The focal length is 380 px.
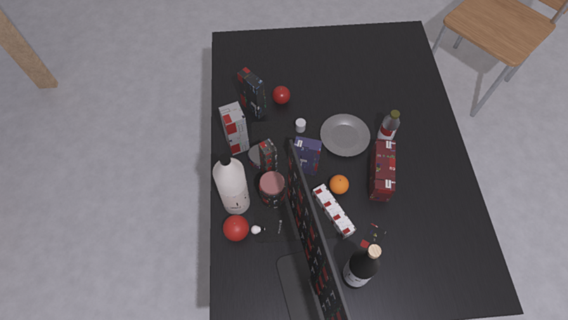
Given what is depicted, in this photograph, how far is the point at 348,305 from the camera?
3.716 feet

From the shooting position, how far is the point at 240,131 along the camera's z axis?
125.7 centimetres

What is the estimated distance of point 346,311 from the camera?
27.85 inches

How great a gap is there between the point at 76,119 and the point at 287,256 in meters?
1.693

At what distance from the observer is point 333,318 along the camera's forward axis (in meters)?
0.858

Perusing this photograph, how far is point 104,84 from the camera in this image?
235.4 centimetres

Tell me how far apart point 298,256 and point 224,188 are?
32.3 centimetres

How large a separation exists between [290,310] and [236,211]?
1.127 feet

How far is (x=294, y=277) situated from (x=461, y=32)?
1.546 m

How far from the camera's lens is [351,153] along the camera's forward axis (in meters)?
1.354

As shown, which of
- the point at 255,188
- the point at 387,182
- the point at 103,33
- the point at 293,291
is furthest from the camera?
the point at 103,33

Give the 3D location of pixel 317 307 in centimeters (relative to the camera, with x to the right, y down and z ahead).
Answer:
(9.9, 43.1, 111.9)

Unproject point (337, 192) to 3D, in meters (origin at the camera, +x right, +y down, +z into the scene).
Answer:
(0.177, 0.108, 1.264)

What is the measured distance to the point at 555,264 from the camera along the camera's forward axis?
1855 millimetres

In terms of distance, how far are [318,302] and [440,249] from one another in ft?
1.400

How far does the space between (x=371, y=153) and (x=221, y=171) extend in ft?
1.882

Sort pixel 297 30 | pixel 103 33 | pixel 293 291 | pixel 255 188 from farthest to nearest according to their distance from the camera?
1. pixel 103 33
2. pixel 297 30
3. pixel 255 188
4. pixel 293 291

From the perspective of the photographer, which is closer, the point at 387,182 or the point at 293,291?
the point at 293,291

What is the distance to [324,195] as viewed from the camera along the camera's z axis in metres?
1.253

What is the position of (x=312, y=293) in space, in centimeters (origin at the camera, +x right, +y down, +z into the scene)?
(8.4, 39.6, 113.8)

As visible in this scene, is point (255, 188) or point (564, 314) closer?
point (255, 188)

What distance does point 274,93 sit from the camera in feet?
4.702

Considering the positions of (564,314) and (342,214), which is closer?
(342,214)
